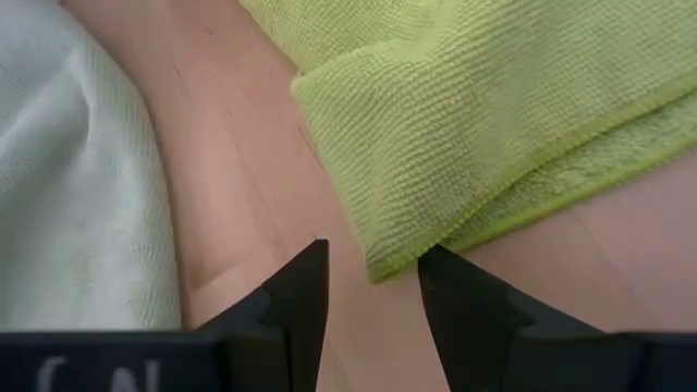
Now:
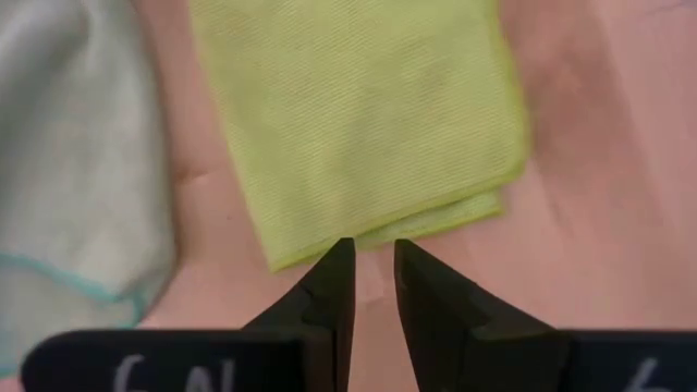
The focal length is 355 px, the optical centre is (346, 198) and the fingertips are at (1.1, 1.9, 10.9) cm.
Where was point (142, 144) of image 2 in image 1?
[140, 239]
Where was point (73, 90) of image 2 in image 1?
[72, 195]
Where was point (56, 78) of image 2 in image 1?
[55, 184]
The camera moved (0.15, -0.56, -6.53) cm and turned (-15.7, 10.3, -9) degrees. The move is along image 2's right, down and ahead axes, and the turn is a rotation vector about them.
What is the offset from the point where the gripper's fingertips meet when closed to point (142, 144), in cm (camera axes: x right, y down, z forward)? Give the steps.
In image 1: (140, 239)
Lens distortion: small
Corrected for the turn = (140, 239) rotated by (15.7, -10.3, 9) degrees = (42, 96)
Shift in x = 42 - 142 = -100 px
Pixels from centre = 42 - 346 = -304 px
Depth = (focal length * move right - pixels from centre * move ahead) / shift = (355 * 0.15 - (-304) * (-6.53)) / (-100) = (53.25 - 1985.12) / (-100) = -1931.87 / (-100) = 19.3 cm
Right of the camera ~ -11.2 cm
Down from the camera ~ -3.0 cm
From the fingertips = (right, down, depth) - fingertips = (-11.2, -3.0, 19.3) - (1.1, 1.9, 10.9) = (-12.3, -4.9, 8.4) cm
Between the fingers? no
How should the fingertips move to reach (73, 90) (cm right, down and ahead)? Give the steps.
In image 1: (72, 195)
Lens distortion: small
Corrected for the turn = (72, 195) rotated by (15.7, -10.3, 9) degrees = (-59, 23)
Shift in x = -59 - 73 = -132 px
Pixels from centre = -59 - 346 = -405 px
Depth = (focal length * move right - pixels from centre * move ahead) / shift = (355 * 0.15 - (-405) * (-6.53)) / (-132) = (53.25 - 2644.65) / (-132) = -2591.4 / (-132) = 19.6 cm
Right of the camera ~ -15.3 cm
Down from the camera ~ -6.0 cm
From the fingertips = (right, down, depth) - fingertips = (-15.3, -6.0, 19.6) - (1.1, 1.9, 10.9) = (-16.4, -7.9, 8.7) cm
Between the fingers? no
